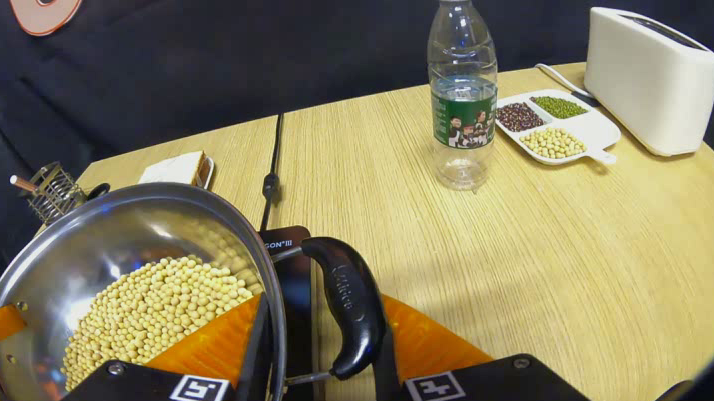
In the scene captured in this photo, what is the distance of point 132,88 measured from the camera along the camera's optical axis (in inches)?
18.36

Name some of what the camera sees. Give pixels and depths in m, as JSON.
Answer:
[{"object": "table", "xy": [571, 262], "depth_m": 0.235}]

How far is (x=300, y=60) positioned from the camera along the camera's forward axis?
0.525 m

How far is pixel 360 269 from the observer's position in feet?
0.442

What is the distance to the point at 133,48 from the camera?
1.346 feet

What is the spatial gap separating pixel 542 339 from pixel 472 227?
0.140m

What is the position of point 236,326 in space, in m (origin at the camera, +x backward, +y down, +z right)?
(-0.110, 0.057, -0.044)

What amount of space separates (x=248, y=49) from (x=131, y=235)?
0.435 m

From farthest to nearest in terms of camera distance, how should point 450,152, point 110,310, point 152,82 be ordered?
point 152,82
point 450,152
point 110,310

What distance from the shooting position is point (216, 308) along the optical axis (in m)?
0.189

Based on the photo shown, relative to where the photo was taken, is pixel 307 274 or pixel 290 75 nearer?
pixel 307 274

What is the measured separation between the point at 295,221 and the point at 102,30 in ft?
1.741

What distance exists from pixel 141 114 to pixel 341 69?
41.8 centimetres

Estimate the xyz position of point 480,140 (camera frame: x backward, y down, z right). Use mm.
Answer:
(-277, -59, 116)

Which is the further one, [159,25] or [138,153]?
[138,153]

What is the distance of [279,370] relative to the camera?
0.102 m

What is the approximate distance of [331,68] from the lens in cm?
54.7

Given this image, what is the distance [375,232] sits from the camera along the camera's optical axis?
31.3cm
